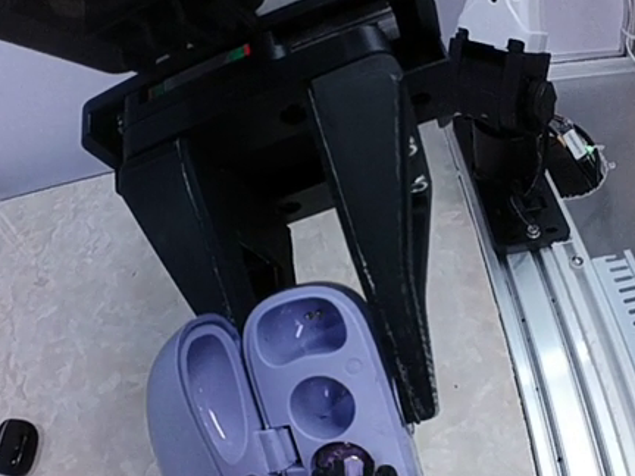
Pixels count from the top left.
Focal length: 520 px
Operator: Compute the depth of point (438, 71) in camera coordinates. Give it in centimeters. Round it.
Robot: Around 13 cm.
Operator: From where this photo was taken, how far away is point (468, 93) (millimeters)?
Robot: Around 396 mm.
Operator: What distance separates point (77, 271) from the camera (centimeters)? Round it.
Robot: Around 53 cm.
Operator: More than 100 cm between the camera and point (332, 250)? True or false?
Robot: False.
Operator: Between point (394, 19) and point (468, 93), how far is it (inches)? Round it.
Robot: Around 12 in.
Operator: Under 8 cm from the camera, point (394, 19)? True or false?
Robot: False.
